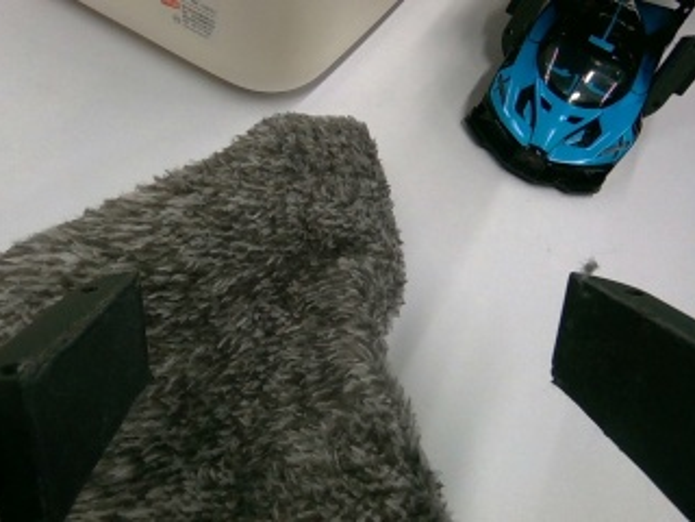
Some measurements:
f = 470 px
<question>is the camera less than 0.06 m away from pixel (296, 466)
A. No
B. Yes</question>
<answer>A</answer>
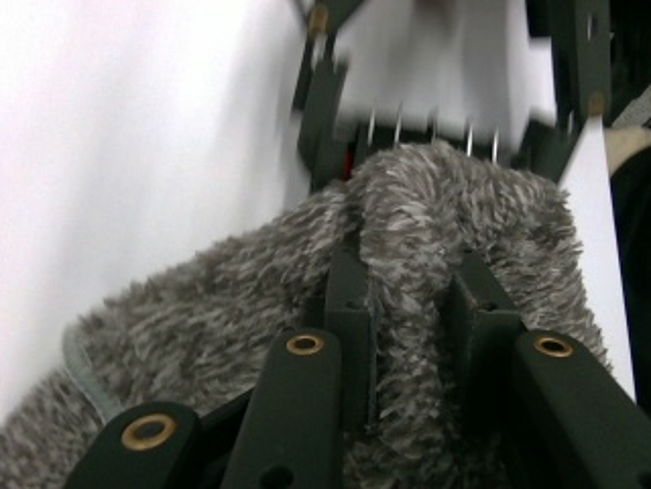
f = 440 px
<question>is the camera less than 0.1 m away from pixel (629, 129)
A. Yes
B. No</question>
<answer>B</answer>
